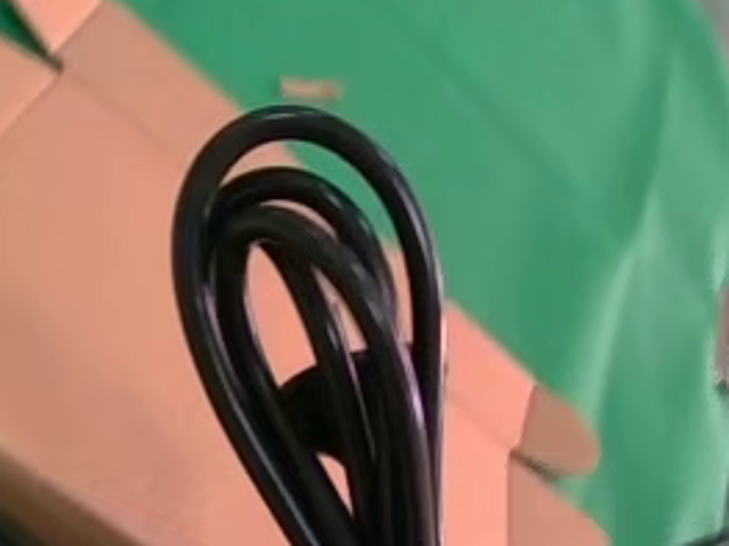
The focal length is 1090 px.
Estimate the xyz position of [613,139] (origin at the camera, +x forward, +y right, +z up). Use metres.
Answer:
(0.634, 0.143, 0.075)

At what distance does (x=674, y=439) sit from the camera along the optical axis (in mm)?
549

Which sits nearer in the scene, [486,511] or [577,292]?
[486,511]

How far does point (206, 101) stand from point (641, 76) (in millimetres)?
349

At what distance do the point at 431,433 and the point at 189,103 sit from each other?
30.5 centimetres

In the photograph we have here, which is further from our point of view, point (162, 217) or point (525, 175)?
point (525, 175)

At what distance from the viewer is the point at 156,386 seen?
1.046 ft

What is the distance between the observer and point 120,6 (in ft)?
1.40

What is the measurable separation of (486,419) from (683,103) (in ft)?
1.12

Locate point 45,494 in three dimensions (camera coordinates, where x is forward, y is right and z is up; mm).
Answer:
(266, -79, -55)

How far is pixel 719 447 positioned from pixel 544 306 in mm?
138

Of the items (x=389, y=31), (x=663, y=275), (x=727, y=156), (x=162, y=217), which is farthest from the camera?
(x=727, y=156)

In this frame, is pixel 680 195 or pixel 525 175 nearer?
pixel 525 175

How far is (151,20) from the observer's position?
1.438 ft

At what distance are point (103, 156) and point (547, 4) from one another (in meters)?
0.35

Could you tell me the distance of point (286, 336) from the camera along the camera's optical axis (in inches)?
14.77

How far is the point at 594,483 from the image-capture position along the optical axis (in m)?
0.49

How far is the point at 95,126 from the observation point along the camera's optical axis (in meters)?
0.39

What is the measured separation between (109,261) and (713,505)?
35.1 cm

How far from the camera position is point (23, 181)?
0.34 meters

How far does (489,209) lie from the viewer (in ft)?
1.74

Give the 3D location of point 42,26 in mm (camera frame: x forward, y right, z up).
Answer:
(395, -111, 84)

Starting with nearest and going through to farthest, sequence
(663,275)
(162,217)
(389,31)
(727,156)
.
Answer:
1. (162,217)
2. (389,31)
3. (663,275)
4. (727,156)
